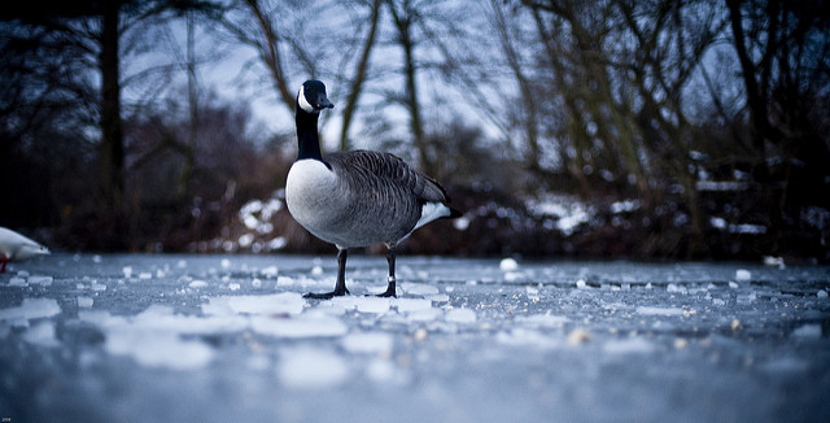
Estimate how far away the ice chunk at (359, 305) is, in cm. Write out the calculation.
Endpoints: (334, 301), (392, 305)
Real span ≈ 32.3 cm
Span in pixels = √((392 - 334)² + (305 - 301)²) = 58 px
Focal length ≈ 590 px
Depth = focal length · real span / span in pixels = 590 · 32.3 / 58 = 328.6 cm
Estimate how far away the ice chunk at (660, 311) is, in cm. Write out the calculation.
Endpoints: (635, 310), (684, 312)
Real span ≈ 25.4 cm
Span in pixels = √((684 - 635)² + (312 - 310)²) = 49 px
Depth = focal length · real span / span in pixels = 590 · 25.4 / 49 = 305.8 cm
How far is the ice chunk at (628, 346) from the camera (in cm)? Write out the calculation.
Endpoints: (603, 348), (654, 345)
Real span ≈ 18.1 cm
Span in pixels = √((654 - 603)² + (348 - 345)²) = 51 px
Depth = focal length · real span / span in pixels = 590 · 18.1 / 51 = 209.4 cm
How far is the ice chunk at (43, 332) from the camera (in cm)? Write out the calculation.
Endpoints: (23, 334), (56, 334)
Real span ≈ 12.5 cm
Span in pixels = 56 - 23 = 33 px
Depth = focal length · real span / span in pixels = 590 · 12.5 / 33 = 223.5 cm
